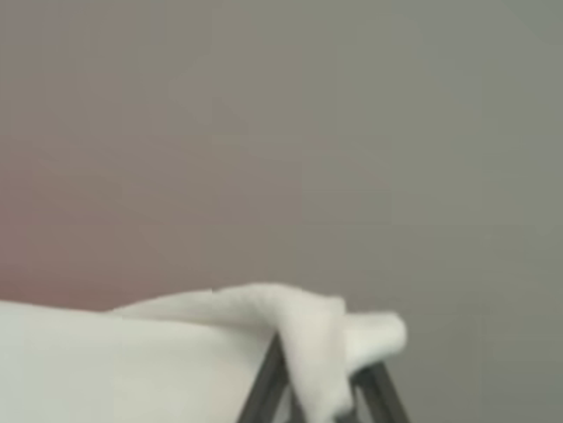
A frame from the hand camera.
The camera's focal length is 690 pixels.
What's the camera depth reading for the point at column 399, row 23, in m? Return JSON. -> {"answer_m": 0.250}
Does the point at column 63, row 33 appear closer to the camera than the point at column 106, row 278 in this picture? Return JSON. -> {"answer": true}
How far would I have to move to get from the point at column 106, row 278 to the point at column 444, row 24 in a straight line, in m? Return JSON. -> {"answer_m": 0.201}
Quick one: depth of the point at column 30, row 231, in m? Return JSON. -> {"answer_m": 0.334}
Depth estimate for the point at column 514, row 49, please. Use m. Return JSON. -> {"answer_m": 0.249}
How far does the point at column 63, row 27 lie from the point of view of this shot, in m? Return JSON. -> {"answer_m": 0.270}
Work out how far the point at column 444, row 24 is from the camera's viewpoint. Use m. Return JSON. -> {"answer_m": 0.248}
